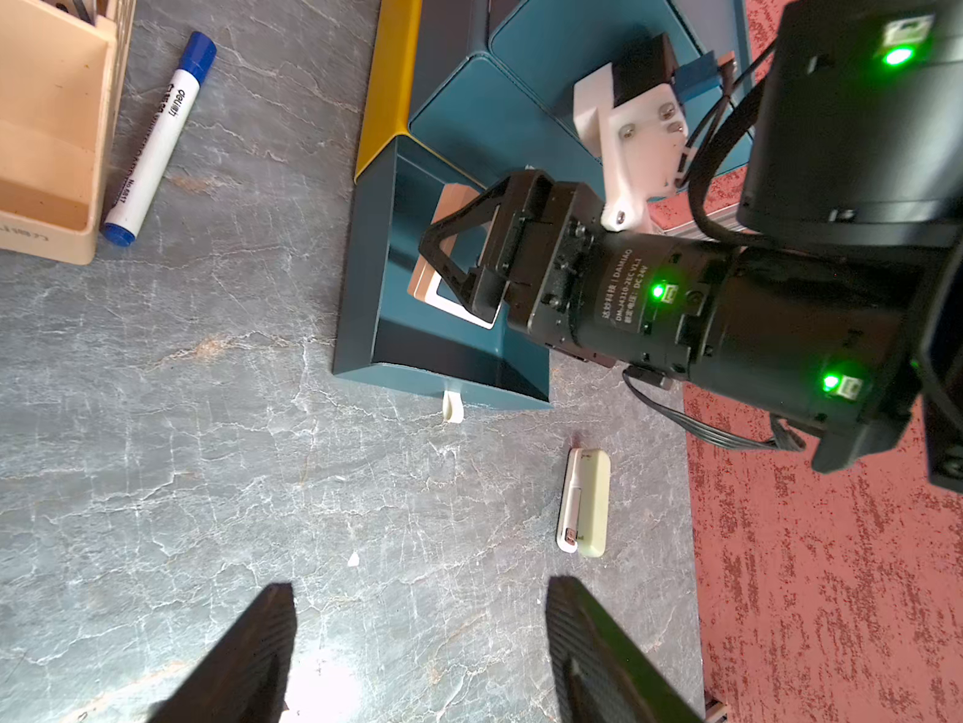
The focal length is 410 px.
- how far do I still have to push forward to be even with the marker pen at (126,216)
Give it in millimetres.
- 177 mm
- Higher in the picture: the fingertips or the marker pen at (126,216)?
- The marker pen at (126,216)
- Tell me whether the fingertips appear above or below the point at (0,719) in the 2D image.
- Above
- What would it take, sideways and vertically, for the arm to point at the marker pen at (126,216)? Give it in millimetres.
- Left 164 mm, up 54 mm
